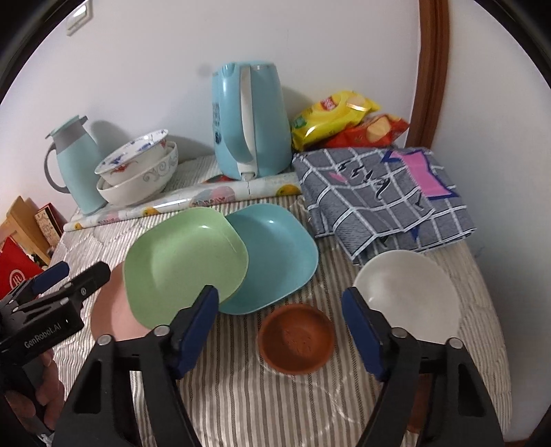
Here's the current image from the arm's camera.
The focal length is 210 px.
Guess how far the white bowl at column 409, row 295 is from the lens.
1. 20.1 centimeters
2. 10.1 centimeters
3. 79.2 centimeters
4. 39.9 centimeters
1.
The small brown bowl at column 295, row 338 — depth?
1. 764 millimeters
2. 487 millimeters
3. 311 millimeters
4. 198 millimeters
4.
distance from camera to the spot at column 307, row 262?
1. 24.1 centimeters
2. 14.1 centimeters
1.
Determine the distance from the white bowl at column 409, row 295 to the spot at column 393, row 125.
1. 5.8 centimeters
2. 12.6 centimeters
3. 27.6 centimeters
3.
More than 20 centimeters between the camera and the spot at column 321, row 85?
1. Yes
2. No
1.
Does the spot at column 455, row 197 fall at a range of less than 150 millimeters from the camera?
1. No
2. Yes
1.
